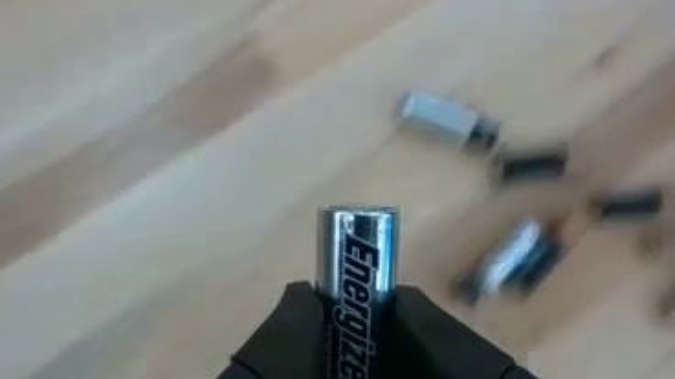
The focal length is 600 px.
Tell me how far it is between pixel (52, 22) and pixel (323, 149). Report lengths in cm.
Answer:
around 13.2 cm
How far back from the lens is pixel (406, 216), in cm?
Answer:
around 28.8 cm
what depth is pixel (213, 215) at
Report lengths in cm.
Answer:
around 26.6 cm
